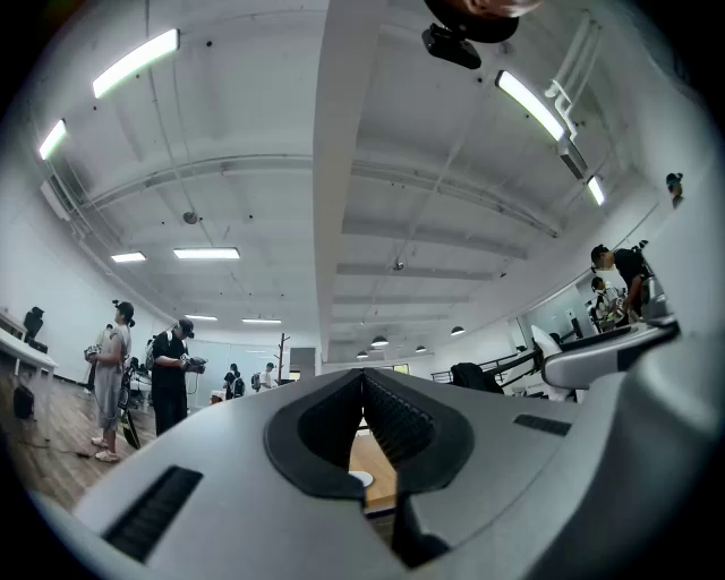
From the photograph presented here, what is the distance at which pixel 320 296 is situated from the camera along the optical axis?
2.109 meters

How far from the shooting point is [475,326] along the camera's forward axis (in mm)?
6206

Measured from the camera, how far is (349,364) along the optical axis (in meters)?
6.989

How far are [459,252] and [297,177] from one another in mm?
4037

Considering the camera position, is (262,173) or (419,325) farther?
(419,325)

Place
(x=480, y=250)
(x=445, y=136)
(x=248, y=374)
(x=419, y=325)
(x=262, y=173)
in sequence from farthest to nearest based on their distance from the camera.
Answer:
(x=419, y=325)
(x=248, y=374)
(x=480, y=250)
(x=262, y=173)
(x=445, y=136)

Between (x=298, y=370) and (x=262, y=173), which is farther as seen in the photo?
(x=298, y=370)

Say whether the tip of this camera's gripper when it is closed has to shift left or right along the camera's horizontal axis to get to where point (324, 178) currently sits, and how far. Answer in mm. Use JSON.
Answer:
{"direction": "left", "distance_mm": 228}

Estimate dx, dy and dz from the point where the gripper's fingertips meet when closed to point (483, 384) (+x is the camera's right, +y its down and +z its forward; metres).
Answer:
(1.108, 0.844, 1.163)

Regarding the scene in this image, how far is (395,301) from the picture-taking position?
5.742 metres

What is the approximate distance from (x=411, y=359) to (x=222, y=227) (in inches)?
329.11

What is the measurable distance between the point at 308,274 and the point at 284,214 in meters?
1.847

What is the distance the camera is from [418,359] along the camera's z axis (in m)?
7.656

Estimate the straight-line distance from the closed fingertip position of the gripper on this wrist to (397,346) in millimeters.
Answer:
8253

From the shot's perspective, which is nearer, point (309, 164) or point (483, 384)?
point (483, 384)

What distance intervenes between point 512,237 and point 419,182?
342.4 cm

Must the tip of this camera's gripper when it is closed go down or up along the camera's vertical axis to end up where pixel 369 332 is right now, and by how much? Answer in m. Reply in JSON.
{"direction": "down", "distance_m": 1.910}

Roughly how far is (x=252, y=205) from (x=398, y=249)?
306.3 centimetres

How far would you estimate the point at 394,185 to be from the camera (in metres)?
2.146

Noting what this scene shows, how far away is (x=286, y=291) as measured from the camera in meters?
4.865

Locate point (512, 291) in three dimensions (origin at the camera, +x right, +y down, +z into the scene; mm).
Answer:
(5328, 129, 4958)

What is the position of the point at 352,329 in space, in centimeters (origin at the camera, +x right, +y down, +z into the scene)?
(-41.2, 172.8, 707.3)

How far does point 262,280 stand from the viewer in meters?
4.264

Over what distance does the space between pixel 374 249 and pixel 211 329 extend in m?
6.637

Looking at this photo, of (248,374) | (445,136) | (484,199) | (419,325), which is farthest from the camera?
(419,325)

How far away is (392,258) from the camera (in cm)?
415.3

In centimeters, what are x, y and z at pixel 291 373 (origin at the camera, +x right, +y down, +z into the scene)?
(-256.6, 309.0, 557.4)
